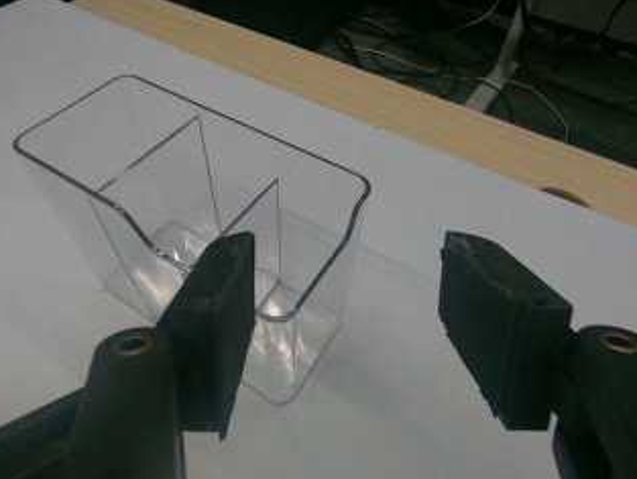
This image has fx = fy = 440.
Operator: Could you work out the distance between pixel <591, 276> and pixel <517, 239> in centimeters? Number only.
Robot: 4.6
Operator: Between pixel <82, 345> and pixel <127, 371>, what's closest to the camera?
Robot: pixel <127, 371>
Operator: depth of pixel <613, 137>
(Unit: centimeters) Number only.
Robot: 139.4
